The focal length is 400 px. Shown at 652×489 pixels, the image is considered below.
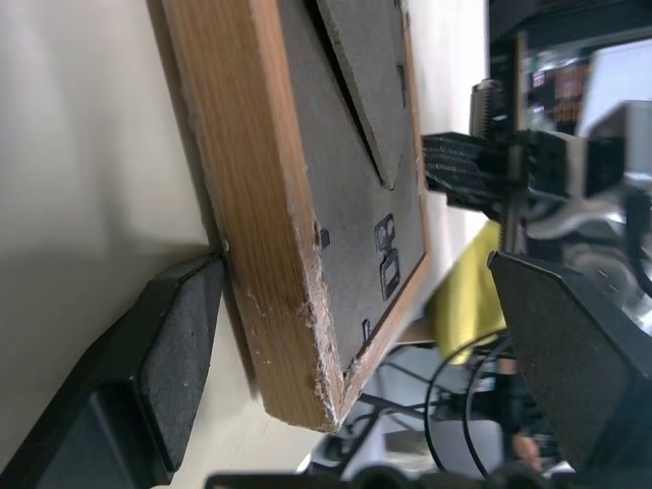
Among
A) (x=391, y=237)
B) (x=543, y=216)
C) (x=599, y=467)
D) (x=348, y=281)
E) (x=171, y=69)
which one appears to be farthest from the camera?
(x=543, y=216)

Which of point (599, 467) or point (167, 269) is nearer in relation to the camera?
point (599, 467)

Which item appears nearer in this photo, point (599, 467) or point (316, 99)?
point (599, 467)

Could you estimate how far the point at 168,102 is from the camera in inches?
3.43

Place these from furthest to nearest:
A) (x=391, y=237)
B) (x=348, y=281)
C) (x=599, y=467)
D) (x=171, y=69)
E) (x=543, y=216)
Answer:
(x=543, y=216)
(x=391, y=237)
(x=348, y=281)
(x=171, y=69)
(x=599, y=467)

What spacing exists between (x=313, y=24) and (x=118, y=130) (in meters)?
0.055

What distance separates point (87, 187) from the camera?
0.240ft

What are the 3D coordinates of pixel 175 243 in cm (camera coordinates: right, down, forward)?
(-3.5, 0.0, 9.3)

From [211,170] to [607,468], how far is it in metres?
0.090

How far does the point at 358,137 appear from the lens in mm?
126

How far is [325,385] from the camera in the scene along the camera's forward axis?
10.1 cm

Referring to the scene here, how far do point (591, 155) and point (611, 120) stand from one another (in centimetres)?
1.7

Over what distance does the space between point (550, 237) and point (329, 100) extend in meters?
0.168

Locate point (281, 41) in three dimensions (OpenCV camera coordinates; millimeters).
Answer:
(-9, -41, 80)

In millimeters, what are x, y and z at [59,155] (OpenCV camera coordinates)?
(-46, -16, 69)

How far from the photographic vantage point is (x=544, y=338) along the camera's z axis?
0.080 meters

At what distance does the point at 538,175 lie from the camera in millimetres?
209

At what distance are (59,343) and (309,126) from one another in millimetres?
68

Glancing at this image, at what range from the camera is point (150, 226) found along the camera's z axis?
8.6 centimetres

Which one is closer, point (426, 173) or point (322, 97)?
point (322, 97)

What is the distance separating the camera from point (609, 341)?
63mm

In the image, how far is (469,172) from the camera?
0.759ft
